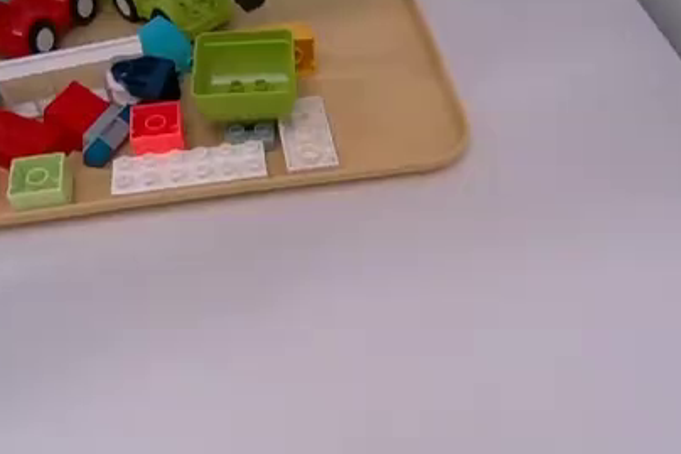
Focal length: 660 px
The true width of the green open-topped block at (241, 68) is 2.6 inches.
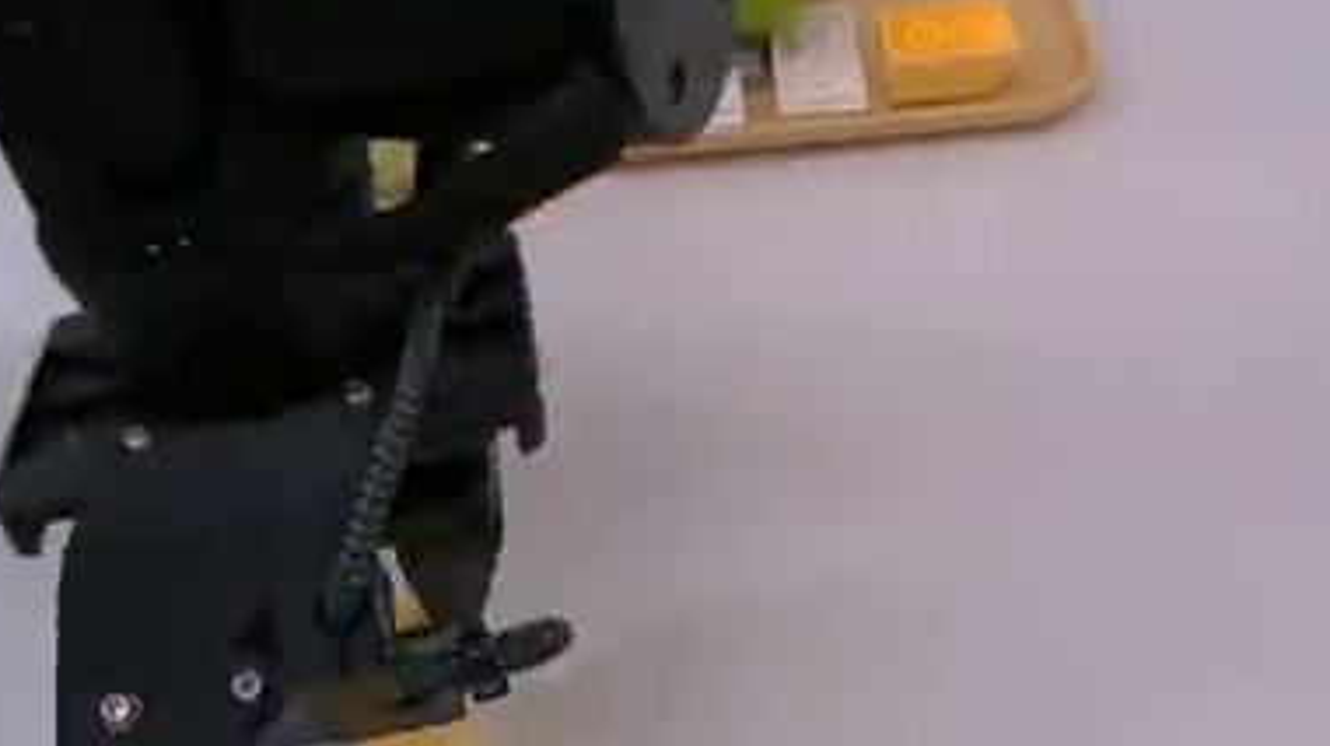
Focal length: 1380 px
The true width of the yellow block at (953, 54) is 1.4 inches.
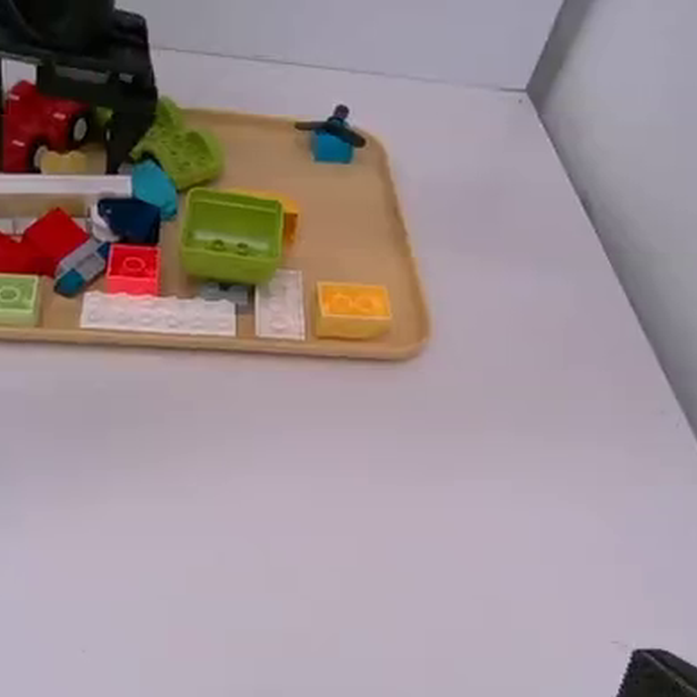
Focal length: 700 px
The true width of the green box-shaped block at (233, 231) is 2.6 inches.
